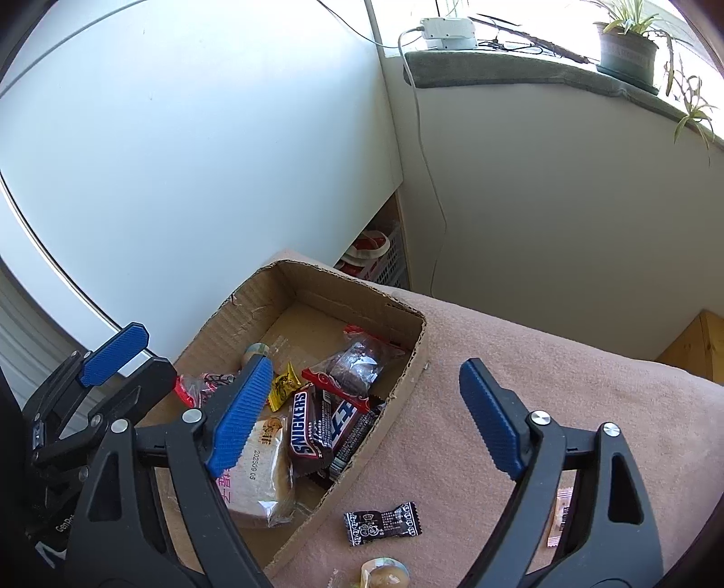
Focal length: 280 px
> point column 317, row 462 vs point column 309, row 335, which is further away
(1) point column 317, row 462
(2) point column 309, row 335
(2) point column 309, row 335
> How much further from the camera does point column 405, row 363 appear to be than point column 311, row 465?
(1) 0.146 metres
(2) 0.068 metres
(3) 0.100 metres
(2) 0.068 metres
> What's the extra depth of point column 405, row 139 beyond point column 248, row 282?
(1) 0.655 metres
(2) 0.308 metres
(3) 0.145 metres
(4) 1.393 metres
(2) 0.308 metres
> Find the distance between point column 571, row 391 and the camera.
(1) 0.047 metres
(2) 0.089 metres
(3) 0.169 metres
(3) 0.169 metres
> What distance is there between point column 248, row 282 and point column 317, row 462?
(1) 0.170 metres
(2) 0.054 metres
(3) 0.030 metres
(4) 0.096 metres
(1) 0.170 metres
